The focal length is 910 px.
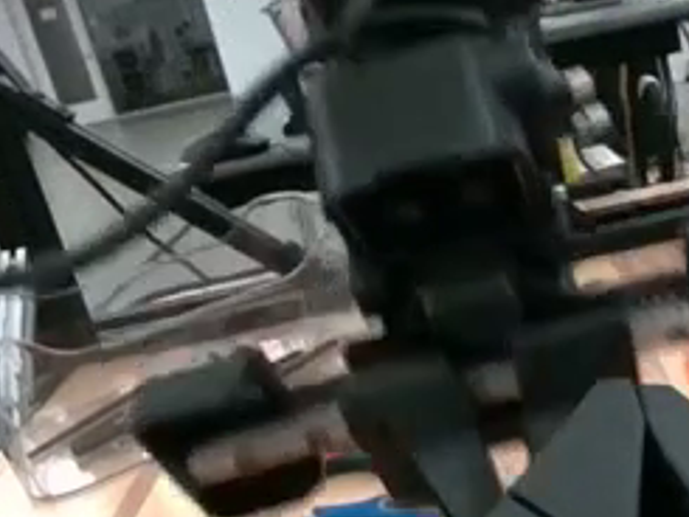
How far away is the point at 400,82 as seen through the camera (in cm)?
22.3

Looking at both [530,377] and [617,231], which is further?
[617,231]

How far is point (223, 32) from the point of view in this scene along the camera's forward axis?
4.729 metres

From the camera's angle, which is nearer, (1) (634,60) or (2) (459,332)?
(2) (459,332)

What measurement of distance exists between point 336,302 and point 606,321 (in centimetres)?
49.9

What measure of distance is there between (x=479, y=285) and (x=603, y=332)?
0.114ft

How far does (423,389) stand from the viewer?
8.99 inches

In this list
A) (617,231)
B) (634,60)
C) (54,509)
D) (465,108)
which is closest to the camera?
(465,108)

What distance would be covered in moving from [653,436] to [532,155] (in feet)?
0.478

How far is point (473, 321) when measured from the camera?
0.233 metres

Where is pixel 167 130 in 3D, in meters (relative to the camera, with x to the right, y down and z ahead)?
(-0.794, -0.598, 4.590)

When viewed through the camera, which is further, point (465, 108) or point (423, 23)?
point (423, 23)

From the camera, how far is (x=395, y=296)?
0.242 m

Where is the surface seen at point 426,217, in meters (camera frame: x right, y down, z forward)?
(0.021, -0.010, 0.232)

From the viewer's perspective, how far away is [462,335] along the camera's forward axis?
0.234 m

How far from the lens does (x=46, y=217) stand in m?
0.812

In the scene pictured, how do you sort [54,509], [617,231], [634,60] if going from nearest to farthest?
[54,509] → [617,231] → [634,60]

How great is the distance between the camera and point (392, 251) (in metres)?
0.238

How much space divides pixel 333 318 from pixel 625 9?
38.87 inches

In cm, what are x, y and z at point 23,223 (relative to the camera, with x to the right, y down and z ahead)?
(-24.6, -2.8, 80.0)

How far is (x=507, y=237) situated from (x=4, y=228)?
0.640 meters

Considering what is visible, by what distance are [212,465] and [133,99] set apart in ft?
15.533

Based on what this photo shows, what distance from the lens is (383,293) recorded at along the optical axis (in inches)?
9.54
